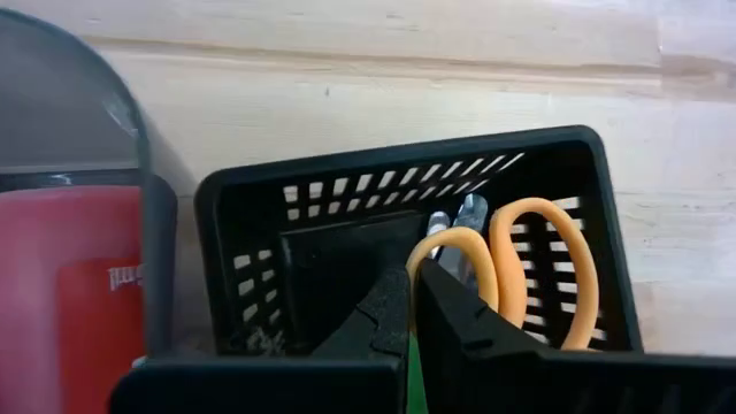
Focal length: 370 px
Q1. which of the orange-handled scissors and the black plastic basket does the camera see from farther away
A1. the black plastic basket

